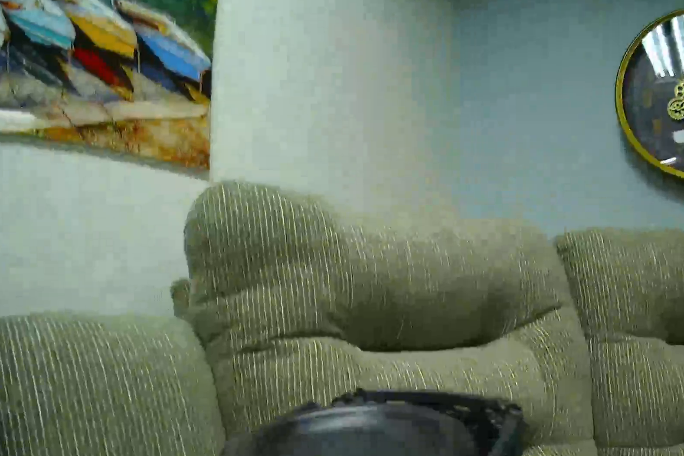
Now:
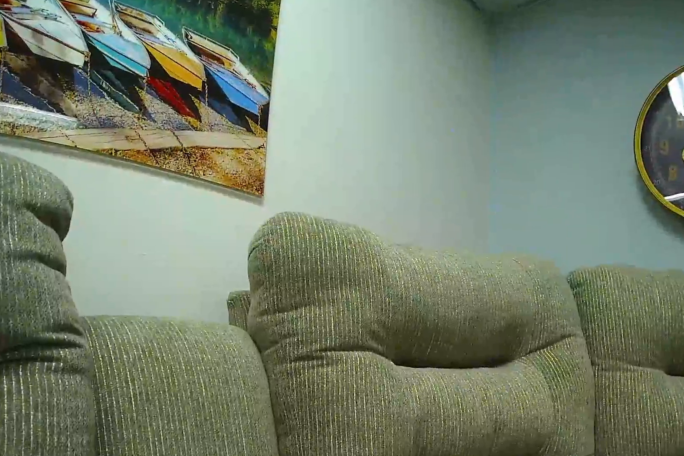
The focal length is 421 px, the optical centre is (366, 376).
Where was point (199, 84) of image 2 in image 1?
[130, 52]
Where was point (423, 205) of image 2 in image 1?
[392, 175]
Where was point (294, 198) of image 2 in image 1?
[242, 169]
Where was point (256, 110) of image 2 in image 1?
[197, 76]
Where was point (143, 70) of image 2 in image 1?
[67, 42]
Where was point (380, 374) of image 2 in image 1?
[342, 362]
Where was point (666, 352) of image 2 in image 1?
[666, 319]
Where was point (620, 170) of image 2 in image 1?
[602, 128]
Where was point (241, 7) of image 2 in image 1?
out of view
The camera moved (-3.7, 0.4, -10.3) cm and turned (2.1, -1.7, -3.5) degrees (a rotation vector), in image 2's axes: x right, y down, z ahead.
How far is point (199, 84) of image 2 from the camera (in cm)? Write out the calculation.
Match in image 1: (130, 52)
Lens distortion: too large to triangulate
Estimated depth: about 85.0 cm
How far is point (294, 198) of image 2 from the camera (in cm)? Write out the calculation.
Match in image 1: (242, 169)
Lens distortion: too large to triangulate
Estimated depth: about 106.7 cm
